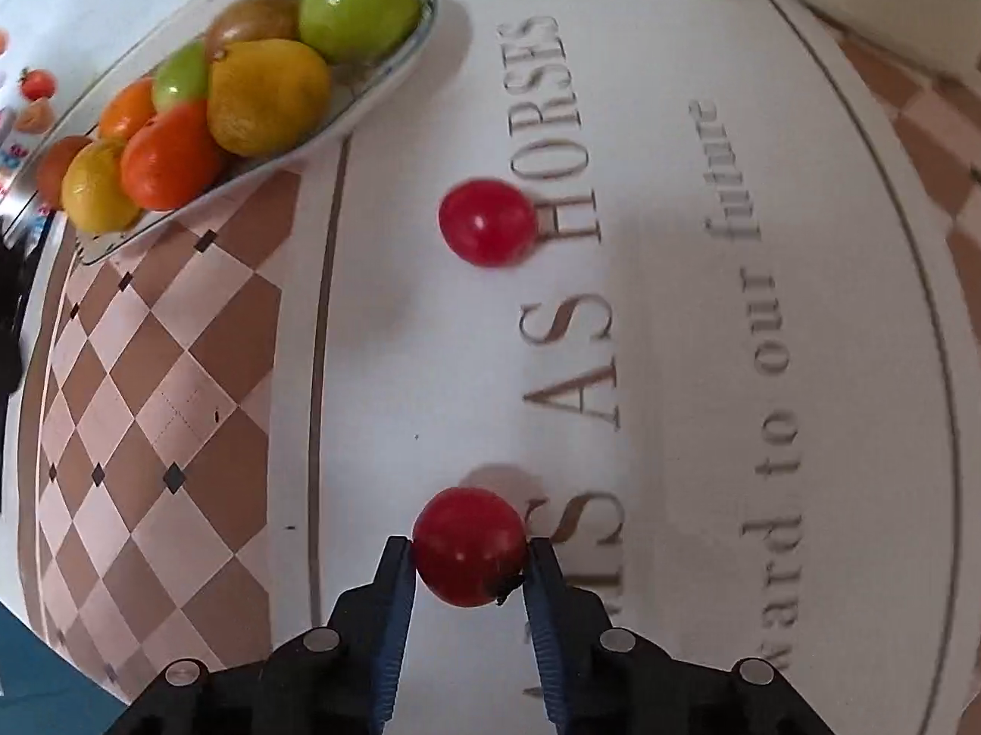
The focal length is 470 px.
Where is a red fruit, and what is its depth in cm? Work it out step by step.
Pixel: (468, 537)
Opposite edges: (469, 487), (469, 606)
Size in pixels = 606 − 487 = 119 px
Actual size ≈ 3.0 cm
Distance = focal length × actual size ÷ size in pixels = 470 × 3.0 ÷ 119 = 11.8 cm
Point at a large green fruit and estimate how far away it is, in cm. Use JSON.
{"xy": [182, 79], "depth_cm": 16.6}
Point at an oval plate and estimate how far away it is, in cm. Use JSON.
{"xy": [346, 113], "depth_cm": 14.5}
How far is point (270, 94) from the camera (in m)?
0.136
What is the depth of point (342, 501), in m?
0.154
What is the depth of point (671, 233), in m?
0.131
